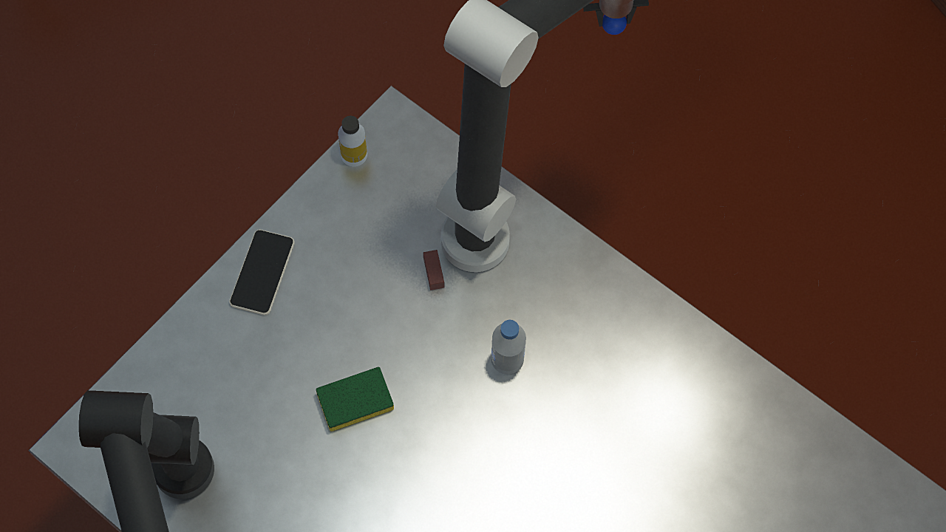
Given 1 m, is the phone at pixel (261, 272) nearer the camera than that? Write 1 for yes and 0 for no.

0

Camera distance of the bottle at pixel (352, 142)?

Approximately 2.80 m.

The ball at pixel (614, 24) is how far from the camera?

Roughly 2.73 m.

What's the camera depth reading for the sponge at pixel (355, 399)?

It's roughly 2.66 m from the lens.

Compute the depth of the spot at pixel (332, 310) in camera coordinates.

Estimated at 2.76 m.

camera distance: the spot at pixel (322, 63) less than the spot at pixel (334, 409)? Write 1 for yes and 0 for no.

0

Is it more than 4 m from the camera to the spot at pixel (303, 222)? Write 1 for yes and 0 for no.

0

